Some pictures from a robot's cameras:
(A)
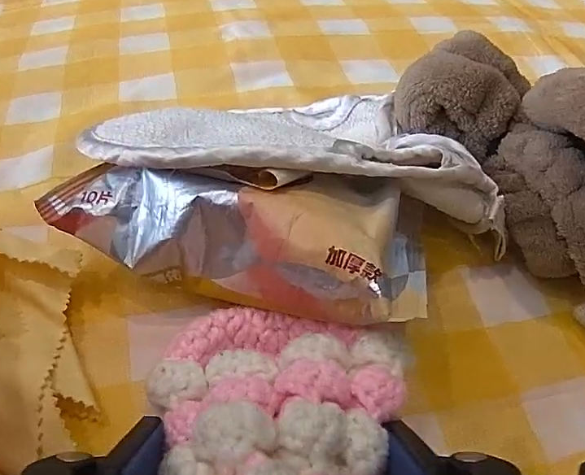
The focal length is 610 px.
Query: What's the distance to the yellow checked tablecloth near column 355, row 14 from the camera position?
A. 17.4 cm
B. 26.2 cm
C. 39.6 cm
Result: C
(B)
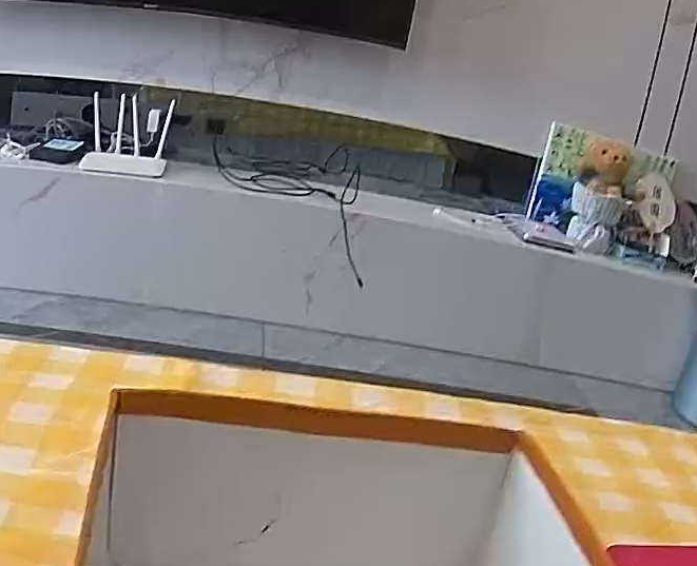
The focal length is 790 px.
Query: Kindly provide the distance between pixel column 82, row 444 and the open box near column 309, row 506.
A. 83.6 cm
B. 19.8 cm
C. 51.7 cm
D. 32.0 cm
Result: B
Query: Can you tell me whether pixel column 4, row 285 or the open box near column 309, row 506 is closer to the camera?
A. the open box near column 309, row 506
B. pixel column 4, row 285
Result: A
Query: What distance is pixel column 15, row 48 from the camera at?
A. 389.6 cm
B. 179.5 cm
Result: B
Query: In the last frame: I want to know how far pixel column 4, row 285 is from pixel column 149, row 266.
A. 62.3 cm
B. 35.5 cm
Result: B
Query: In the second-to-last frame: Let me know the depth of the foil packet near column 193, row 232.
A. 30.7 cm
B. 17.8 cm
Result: B
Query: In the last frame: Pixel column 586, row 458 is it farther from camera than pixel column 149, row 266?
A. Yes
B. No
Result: B
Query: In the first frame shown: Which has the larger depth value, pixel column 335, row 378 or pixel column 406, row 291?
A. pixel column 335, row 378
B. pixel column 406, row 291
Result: B
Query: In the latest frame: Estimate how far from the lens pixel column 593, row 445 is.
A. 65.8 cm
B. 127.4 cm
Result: A
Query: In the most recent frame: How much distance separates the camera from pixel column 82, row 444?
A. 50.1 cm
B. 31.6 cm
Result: A
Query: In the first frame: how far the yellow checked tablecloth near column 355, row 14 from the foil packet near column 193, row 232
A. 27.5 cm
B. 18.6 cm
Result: A
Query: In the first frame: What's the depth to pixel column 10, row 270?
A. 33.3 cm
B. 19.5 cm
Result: B
